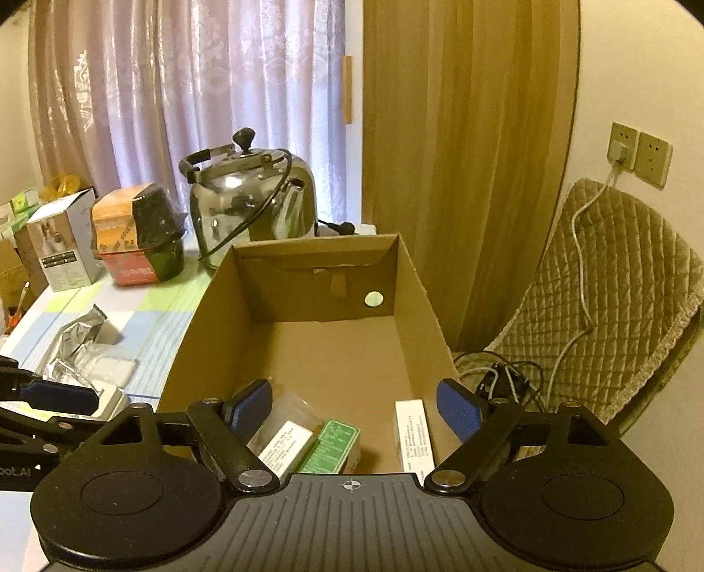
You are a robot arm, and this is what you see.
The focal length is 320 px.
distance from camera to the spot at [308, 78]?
1161 mm.
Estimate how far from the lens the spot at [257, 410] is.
111 mm.
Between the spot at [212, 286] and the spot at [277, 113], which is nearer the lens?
The spot at [212, 286].
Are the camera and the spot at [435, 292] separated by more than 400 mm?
Yep.
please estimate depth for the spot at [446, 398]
121 mm.
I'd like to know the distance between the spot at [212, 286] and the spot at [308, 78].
1276 mm.
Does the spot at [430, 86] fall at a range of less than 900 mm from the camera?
Yep.
